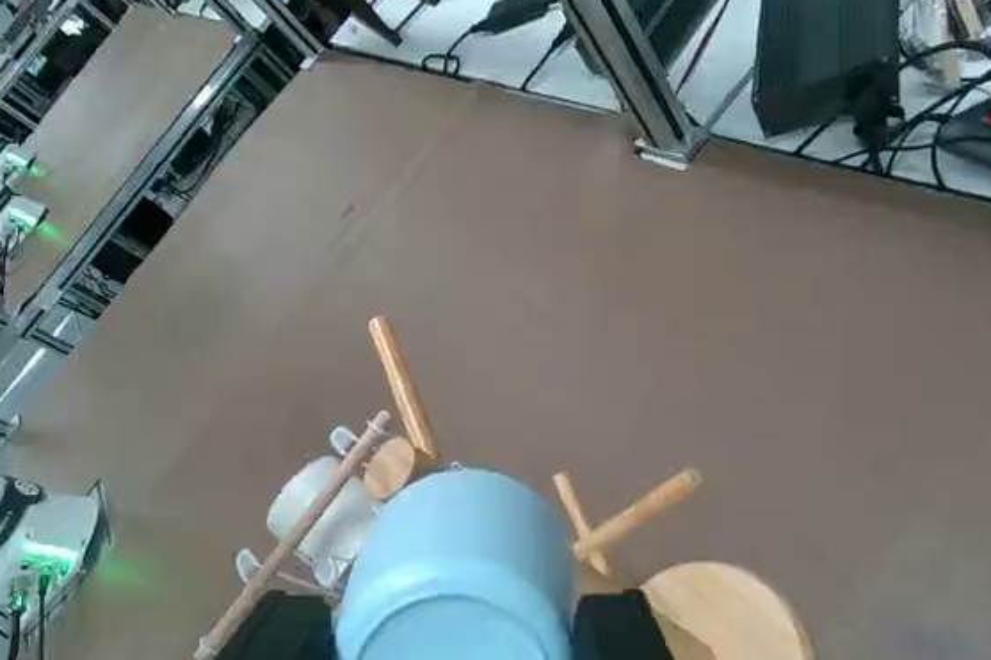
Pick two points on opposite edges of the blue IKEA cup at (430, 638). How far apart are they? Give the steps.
Real size ≈ 4.4 cm
Opposite edges: (337, 638), (568, 638)
Size in pixels = 568 - 337 = 231 px
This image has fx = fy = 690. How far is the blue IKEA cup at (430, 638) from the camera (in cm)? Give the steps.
Distance from the camera = focal length * real size / size in pixels = 690 * 4.4 / 231 = 13.1 cm
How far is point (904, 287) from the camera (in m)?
0.54
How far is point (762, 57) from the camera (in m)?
0.67
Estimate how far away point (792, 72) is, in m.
0.64
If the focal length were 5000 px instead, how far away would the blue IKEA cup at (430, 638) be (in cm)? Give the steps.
Distance from the camera = focal length * real size / size in pixels = 5000 * 4.4 / 231 = 95.2 cm
